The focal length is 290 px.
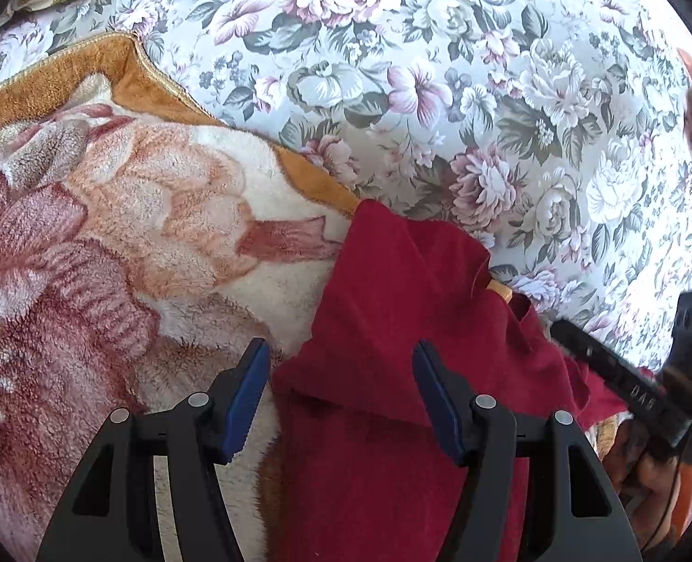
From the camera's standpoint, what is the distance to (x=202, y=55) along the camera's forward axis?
0.204 meters

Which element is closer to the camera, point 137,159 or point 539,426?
point 539,426

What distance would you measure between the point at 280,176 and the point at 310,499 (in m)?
0.229

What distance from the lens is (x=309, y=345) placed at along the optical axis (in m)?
0.146

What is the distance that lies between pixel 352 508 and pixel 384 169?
0.266 meters

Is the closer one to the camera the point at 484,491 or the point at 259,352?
the point at 484,491

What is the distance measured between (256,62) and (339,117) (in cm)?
10.6

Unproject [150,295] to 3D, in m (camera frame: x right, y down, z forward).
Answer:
(-0.102, 0.008, 0.124)

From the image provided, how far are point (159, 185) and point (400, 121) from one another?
0.210 metres

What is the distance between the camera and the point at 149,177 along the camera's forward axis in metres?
0.160

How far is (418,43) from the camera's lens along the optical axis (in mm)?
196

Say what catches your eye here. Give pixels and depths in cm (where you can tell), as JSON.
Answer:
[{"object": "red shirt", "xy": [390, 308]}, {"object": "floral bedspread", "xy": [436, 91], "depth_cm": 21.3}]

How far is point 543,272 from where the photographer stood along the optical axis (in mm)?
282

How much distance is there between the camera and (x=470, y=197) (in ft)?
0.836

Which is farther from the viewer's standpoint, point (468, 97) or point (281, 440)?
point (468, 97)

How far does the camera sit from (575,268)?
27.3cm

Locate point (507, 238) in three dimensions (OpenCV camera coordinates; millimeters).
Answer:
(173, -45, 269)

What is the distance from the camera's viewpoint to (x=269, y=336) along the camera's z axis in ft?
0.504
